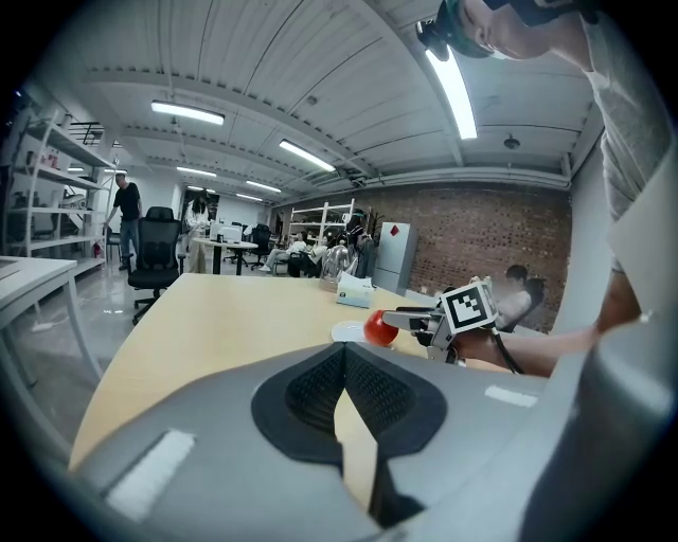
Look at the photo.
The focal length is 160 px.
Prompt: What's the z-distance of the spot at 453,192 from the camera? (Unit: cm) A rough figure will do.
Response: 229 centimetres.

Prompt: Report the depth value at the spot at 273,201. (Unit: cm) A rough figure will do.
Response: 496 centimetres.

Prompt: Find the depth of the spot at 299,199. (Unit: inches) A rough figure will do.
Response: 195 inches.

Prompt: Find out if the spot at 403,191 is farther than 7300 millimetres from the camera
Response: No.

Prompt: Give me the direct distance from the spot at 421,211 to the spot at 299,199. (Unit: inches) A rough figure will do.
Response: 151 inches.

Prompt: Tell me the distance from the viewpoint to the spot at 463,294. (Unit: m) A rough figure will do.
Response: 0.20 metres.

